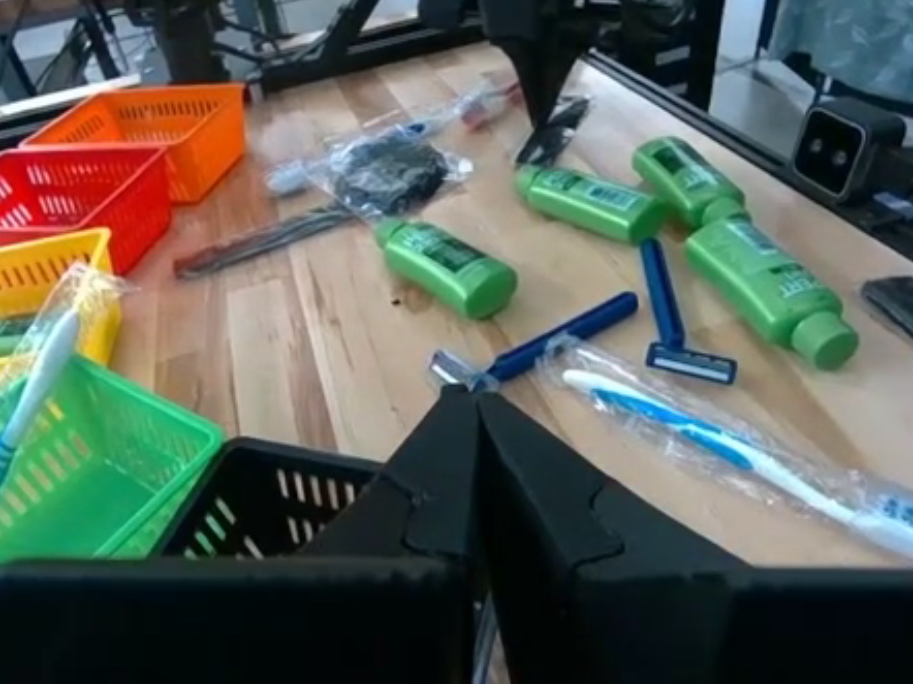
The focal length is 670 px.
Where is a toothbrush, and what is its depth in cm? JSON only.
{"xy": [895, 536], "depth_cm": 23.2}
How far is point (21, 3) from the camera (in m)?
1.515
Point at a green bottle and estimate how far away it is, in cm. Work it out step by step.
Pixel: (432, 259)
Endpoints: (427, 290), (455, 240)
Apparent size = √((455 - 427)² + (290 - 240)²) = 57 px
Real size ≈ 3.4 cm
Depth = focal length × real size / apparent size = 670 × 3.4 / 57 = 40.0 cm
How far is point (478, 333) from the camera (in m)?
0.363
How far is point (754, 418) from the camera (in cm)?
29.2
